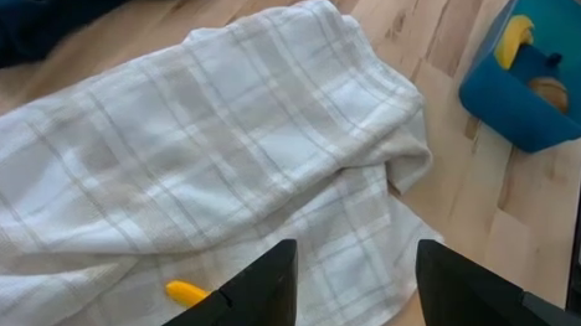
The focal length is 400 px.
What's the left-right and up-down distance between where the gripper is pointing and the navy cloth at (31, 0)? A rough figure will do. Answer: Left 22 cm, up 9 cm.
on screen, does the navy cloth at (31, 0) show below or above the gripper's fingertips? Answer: Above.
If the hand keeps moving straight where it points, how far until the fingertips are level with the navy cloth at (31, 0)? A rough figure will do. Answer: About 21 cm.
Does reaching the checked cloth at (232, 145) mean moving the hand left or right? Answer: Left.
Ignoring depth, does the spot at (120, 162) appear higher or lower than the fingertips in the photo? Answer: Higher.
